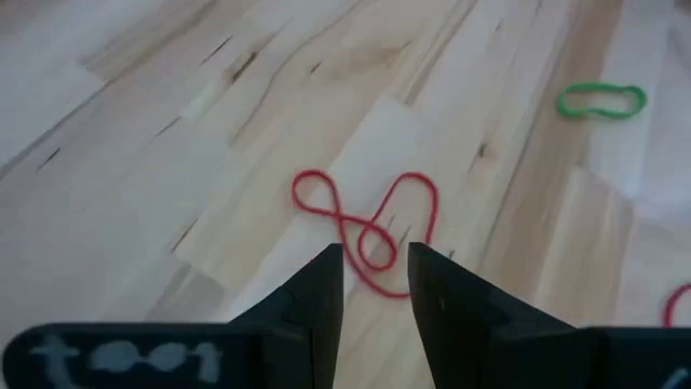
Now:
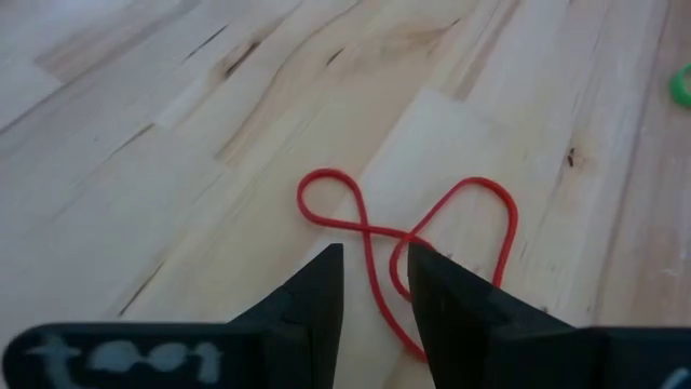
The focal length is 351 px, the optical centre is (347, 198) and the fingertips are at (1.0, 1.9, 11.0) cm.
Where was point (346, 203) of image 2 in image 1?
[326, 196]
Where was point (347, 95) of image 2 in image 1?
[324, 103]
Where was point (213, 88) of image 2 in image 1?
[223, 90]
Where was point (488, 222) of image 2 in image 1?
[420, 207]
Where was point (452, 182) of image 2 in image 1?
[396, 175]
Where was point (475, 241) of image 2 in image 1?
[411, 224]
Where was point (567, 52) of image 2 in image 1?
[489, 70]
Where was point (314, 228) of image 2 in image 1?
[303, 214]
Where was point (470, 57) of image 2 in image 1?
[417, 72]
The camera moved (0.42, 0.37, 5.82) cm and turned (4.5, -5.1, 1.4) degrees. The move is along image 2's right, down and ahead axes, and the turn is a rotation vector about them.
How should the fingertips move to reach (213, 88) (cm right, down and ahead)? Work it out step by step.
Match in image 1: (223, 90)
Lens distortion: small
Without the rotation = (223, 90) rotated by (-4.5, 5.1, -1.4) degrees = (257, 124)
Shift in x = 257 - 213 = 44 px
Pixels from centre = 257 - 347 = -90 px
Depth = (focal length × move right - pixels from centre × move ahead) / shift = (351 × 0.42 - (-90) × 5.82) / 44 = (147.42 - (-523.8)) / 44 = 671.22 / 44 = 15.3 cm
Right of the camera = (x - centre x) × depth / focal length = (213 - 347) × 15.3 / 351 = -5.8 cm
Down from the camera = (y - centre y) × depth / focal length = (88 - 198) × 15.3 / 351 = -4.8 cm
From the fingertips = (right, down, depth) - fingertips = (-5.8, -4.8, 15.3) - (1.0, 1.9, 11.0) = (-6.8, -6.7, 4.3) cm
Would the fingertips close on that exact spot? no
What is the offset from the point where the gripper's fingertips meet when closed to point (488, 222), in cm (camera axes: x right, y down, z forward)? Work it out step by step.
Match in image 1: (420, 207)
Lens distortion: small
Without the rotation = (420, 207) rotated by (-4.5, 5.1, -1.4) degrees = (454, 233)
Shift in x = 454 - 488 = -34 px
Pixels from centre = 454 - 347 = 107 px
Depth = (focal length × move right - pixels from centre × move ahead) / shift = (351 × 0.42 - 107 × 5.82) / (-34) = (147.42 - 622.74) / (-34) = -475.32 / (-34) = 14.0 cm
Right of the camera = (x - centre x) × depth / focal length = (488 - 347) × 14.0 / 351 = 5.6 cm
Down from the camera = (y - centre y) × depth / focal length = (222 - 198) × 14.0 / 351 = 1.0 cm
From the fingertips = (right, down, depth) - fingertips = (5.6, 1.0, 14.0) - (1.0, 1.9, 11.0) = (4.6, -0.9, 3.0) cm
Would the fingertips close on that exact spot? no
